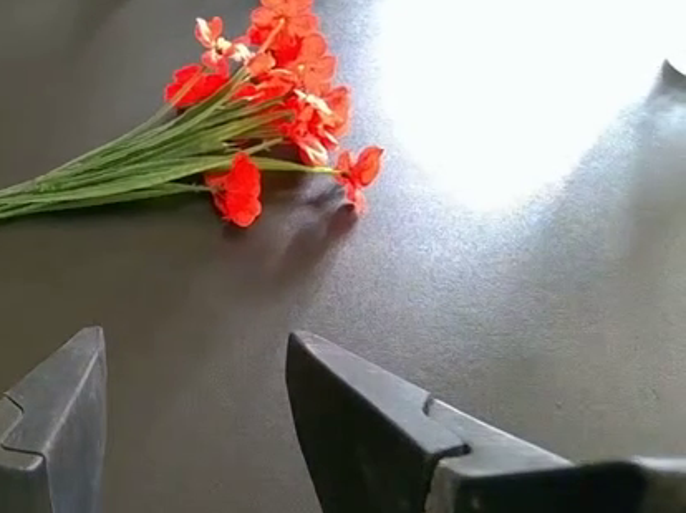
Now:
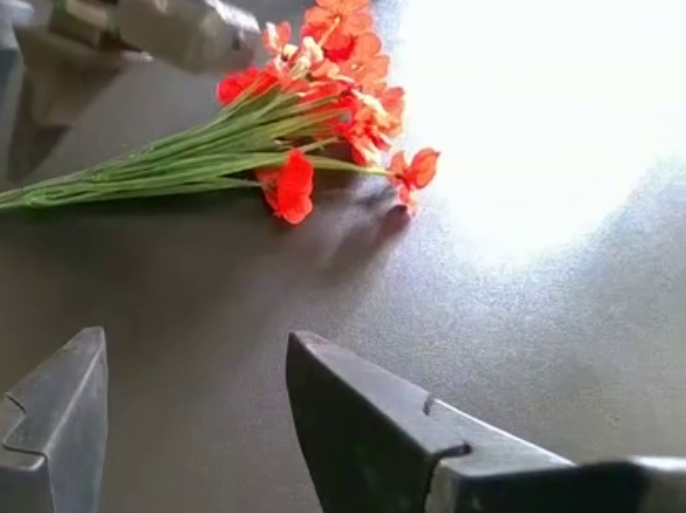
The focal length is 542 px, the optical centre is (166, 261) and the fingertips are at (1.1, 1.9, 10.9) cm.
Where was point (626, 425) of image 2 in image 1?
[568, 411]
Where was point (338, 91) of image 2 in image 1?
[283, 93]
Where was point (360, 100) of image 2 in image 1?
[303, 99]
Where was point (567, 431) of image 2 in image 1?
[514, 418]
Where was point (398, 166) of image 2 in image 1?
[344, 164]
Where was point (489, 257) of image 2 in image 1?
[435, 252]
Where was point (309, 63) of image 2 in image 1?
[245, 60]
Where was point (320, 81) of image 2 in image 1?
[265, 84]
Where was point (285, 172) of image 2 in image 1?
[233, 175]
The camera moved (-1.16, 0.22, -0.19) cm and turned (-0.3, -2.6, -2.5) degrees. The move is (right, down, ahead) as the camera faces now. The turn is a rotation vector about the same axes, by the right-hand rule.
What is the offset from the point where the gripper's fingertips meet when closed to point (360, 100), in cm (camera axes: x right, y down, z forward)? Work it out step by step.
In image 1: (303, 99)
Lens distortion: small
Without the rotation = (303, 99) rotated by (0.3, 2.6, 2.5) degrees = (337, 101)
Parallax in x = 337 - 360 = -23 px
Pixels from centre = 337 - 166 = 171 px
Depth = (focal length * move right - pixels from centre * move ahead) / parallax = (542 * (-1.16) - 171 * (-0.19)) / (-23) = (-628.72 - (-32.49)) / (-23) = -596.23 / (-23) = 25.9 cm
Right of the camera = (x - centre x) * depth / focal length = (360 - 166) * 25.9 / 542 = 9.3 cm
Down from the camera = (y - centre y) * depth / focal length = (100 - 261) * 25.9 / 542 = -7.7 cm
Offset = (right, down, depth) - fingertips = (9.3, -7.7, 25.9) - (1.1, 1.9, 10.9) = (8.2, -9.6, 15.0) cm
Between the fingers? no
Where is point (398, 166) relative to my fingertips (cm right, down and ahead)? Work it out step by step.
In image 1: (344, 164)
Lens distortion: small
Without the rotation = (344, 164) rotated by (0.3, 2.6, 2.5) degrees = (376, 168)
Parallax in x = 376 - 398 = -22 px
Pixels from centre = 376 - 166 = 210 px
Depth = (focal length * move right - pixels from centre * move ahead) / parallax = (542 * (-1.16) - 210 * (-0.19)) / (-22) = (-628.72 - (-39.9)) / (-22) = -588.82 / (-22) = 26.8 cm
Right of the camera: about 11.6 cm
Down from the camera: about -4.8 cm
Offset = (right, down, depth) - fingertips = (11.6, -4.8, 26.8) - (1.1, 1.9, 10.9) = (10.5, -6.7, 15.9) cm
Between the fingers? no
